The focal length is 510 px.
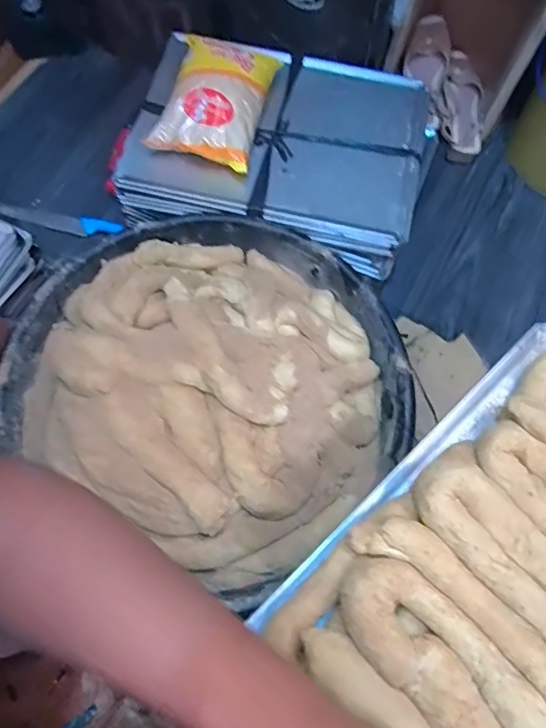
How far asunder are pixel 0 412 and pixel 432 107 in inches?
35.79

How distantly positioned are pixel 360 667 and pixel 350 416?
34.8cm

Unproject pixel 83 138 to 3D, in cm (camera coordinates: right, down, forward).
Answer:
(-38.5, -45.6, 104.1)

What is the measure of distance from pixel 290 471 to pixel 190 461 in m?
0.129

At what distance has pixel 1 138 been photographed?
1.007m

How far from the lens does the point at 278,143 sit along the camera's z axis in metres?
0.829

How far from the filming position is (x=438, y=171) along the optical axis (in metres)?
1.009

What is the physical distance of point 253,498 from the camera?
625mm

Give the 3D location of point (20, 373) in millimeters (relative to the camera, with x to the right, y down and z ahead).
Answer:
(-353, 14, 718)

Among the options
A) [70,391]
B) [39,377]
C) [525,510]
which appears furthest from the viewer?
[39,377]

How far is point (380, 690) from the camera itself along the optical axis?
1.229 feet

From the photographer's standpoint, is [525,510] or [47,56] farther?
[47,56]

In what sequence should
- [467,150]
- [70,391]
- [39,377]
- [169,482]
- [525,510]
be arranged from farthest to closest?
1. [467,150]
2. [39,377]
3. [70,391]
4. [169,482]
5. [525,510]

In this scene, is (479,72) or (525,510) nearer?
(525,510)

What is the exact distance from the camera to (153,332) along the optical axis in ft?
2.382

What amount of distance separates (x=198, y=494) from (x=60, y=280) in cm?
37.4

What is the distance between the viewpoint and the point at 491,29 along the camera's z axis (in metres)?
0.978

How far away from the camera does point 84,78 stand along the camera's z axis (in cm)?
107.4

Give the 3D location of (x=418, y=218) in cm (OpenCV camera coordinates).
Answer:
(27.4, -27.4, 96.9)

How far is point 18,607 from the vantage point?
24.5 centimetres

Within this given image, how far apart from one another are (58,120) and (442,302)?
33.32 inches

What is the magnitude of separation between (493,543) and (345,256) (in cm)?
52.2

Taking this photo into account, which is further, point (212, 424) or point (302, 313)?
point (302, 313)
